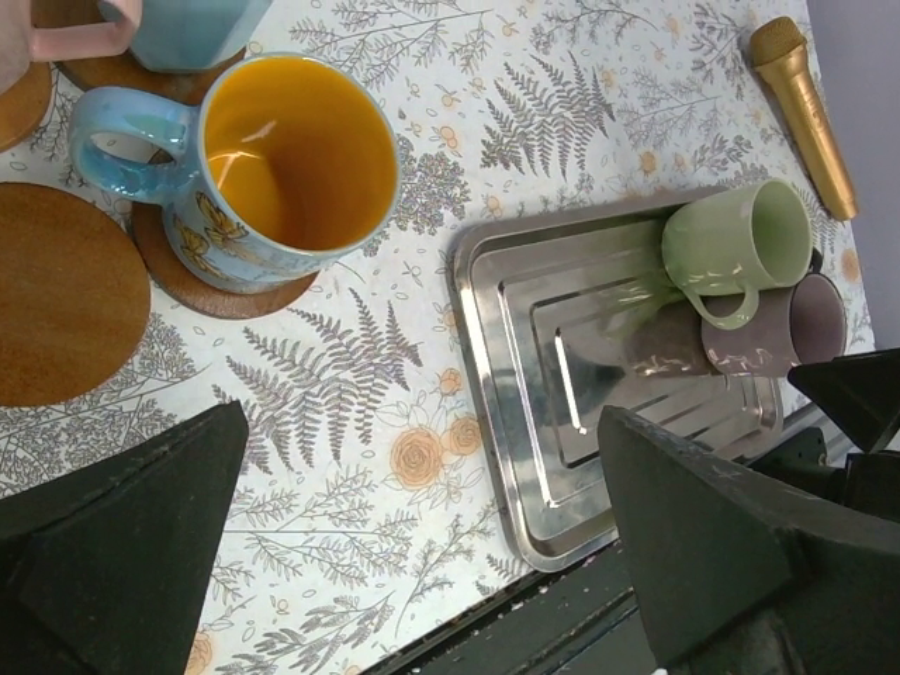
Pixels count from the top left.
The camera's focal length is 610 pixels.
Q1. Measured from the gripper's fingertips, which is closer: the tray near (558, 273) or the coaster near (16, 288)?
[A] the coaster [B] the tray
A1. [A] the coaster

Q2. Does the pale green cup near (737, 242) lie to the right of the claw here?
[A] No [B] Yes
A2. [B] Yes

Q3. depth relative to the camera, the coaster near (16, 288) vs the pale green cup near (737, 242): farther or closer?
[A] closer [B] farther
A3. [A] closer

